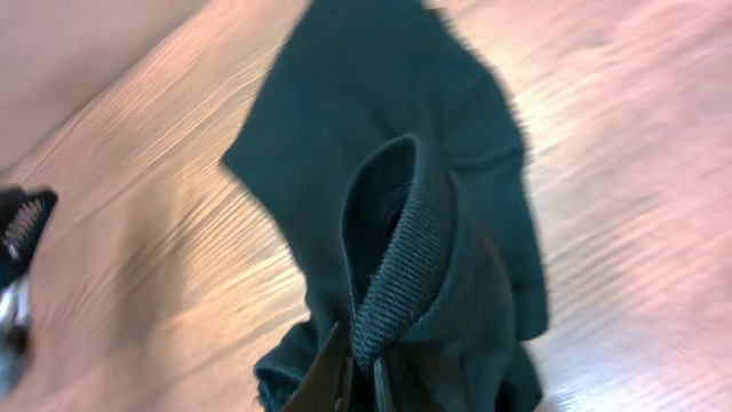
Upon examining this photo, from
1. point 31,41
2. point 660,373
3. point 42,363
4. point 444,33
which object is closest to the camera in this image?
point 660,373

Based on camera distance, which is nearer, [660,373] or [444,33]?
[660,373]

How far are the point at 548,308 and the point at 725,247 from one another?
16.7 cm

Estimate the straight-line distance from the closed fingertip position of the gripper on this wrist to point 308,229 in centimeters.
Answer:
35.9

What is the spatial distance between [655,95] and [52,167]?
0.840 m

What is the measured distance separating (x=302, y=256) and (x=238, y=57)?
29.7 cm

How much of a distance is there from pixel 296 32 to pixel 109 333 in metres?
0.505

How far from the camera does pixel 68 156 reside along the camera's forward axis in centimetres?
59.5

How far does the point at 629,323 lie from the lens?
360 mm

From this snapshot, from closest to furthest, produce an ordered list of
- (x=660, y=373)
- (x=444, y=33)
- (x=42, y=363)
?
(x=660, y=373) < (x=444, y=33) < (x=42, y=363)

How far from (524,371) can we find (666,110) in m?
0.300

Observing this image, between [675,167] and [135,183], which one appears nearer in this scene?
[675,167]

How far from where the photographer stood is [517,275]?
38.5cm

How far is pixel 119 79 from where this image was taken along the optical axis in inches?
22.80

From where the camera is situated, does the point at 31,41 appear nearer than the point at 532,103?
No

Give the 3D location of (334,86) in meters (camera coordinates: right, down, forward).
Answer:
(-0.035, -0.146, 0.458)

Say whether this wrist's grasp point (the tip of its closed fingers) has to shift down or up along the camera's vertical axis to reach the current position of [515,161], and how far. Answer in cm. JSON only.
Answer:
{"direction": "up", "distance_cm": 8.0}

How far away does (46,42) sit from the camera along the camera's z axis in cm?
48.6

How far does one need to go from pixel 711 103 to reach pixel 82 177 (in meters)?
0.815

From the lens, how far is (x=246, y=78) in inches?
20.17

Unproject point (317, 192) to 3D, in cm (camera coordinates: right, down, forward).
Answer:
(-5.5, -1.4, 45.0)

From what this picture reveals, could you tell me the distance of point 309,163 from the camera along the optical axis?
18.03 inches

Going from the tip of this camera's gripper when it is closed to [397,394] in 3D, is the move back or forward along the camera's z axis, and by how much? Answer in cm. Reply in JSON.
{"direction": "back", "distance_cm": 3.7}

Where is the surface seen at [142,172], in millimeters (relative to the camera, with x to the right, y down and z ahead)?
(-328, -48, 549)

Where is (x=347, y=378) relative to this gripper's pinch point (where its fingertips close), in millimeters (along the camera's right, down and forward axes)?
(-2, -5, -31)

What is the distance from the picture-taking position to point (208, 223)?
0.507m

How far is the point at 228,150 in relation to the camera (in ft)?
1.664
